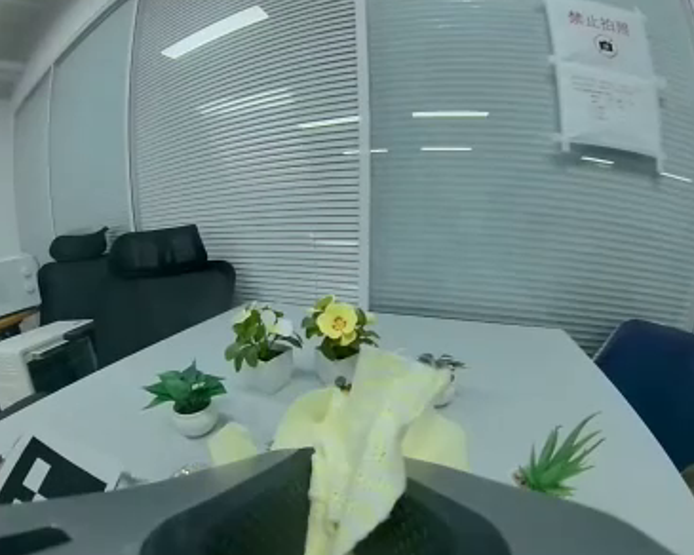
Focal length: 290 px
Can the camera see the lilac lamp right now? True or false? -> false
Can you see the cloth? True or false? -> true
